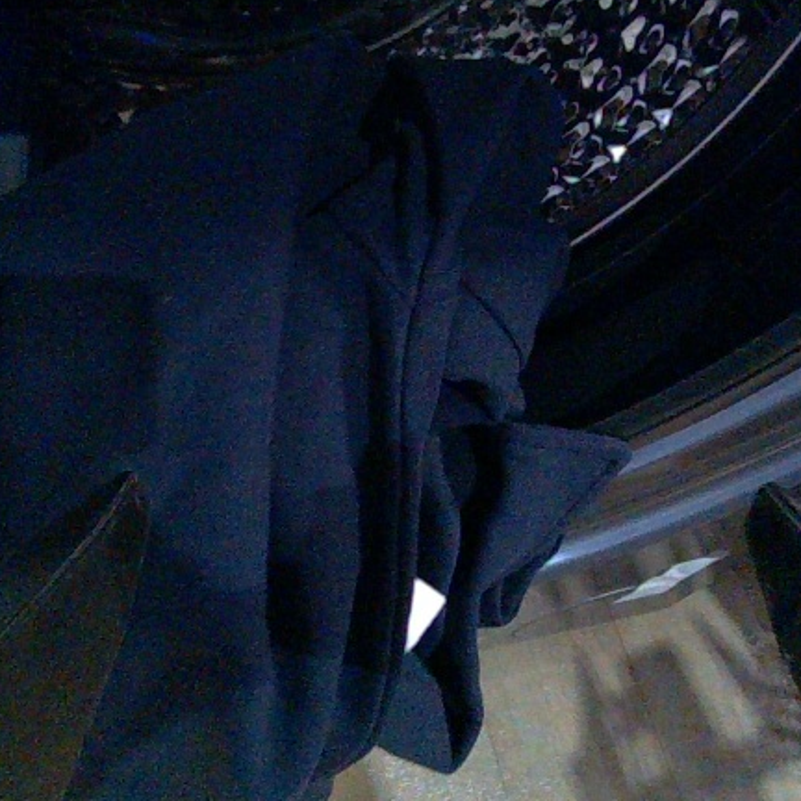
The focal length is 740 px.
Question: Relative to the claw's center line in the wrist camera, how far up or down is the small white tag at (429, 601) in mm? Reply in plain English.
Answer: Should be 103 millimeters down.

Question: With 34 millimeters more along my pointing direction, would I still be short of the small white tag at (429, 601)? Reply YES or NO.
Answer: YES.

